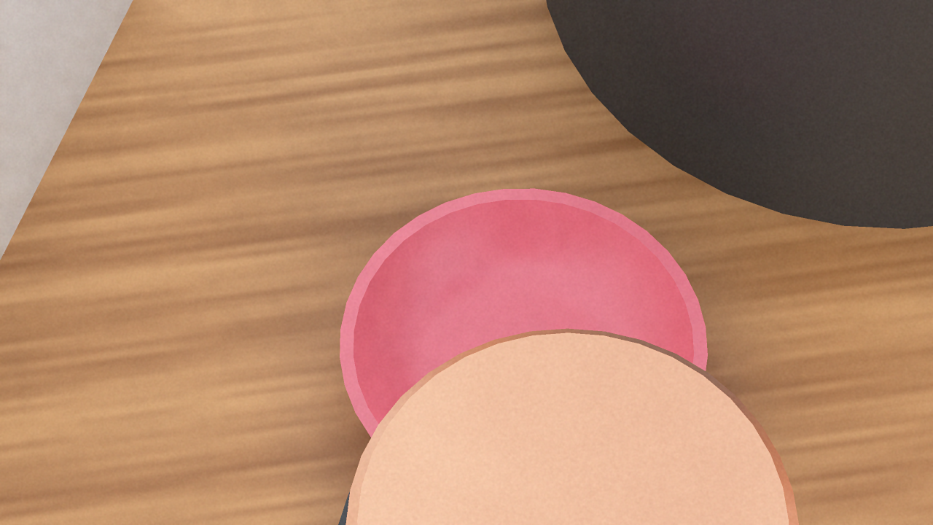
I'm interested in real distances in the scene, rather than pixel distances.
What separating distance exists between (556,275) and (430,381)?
0.132 meters

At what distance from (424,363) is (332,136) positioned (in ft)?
0.226

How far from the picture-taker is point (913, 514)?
0.496 metres

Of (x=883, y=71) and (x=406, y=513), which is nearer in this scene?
(x=406, y=513)

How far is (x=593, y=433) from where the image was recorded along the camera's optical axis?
0.388m

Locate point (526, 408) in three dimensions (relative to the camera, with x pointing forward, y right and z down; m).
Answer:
(0.391, 0.010, 0.025)

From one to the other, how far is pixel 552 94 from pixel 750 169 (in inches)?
2.22

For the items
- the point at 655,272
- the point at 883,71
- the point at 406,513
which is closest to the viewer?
the point at 406,513

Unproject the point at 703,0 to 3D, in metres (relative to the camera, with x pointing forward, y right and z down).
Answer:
(0.485, 0.051, -0.056)

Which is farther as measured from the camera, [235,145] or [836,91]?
[235,145]

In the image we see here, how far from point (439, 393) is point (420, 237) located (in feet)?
0.412

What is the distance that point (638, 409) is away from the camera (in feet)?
1.282

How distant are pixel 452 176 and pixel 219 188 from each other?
0.182 feet

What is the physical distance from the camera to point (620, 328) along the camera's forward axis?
1.691ft

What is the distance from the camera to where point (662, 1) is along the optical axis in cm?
49.7

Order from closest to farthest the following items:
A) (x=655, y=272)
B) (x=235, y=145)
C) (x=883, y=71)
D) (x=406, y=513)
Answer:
(x=406, y=513) → (x=883, y=71) → (x=655, y=272) → (x=235, y=145)

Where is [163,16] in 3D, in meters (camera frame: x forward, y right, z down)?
(0.567, -0.076, -0.062)

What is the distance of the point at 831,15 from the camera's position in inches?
18.41

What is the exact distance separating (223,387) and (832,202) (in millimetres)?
147

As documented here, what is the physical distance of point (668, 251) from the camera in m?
0.510

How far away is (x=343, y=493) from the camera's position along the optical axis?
1.637 ft

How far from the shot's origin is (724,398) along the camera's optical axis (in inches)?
15.42
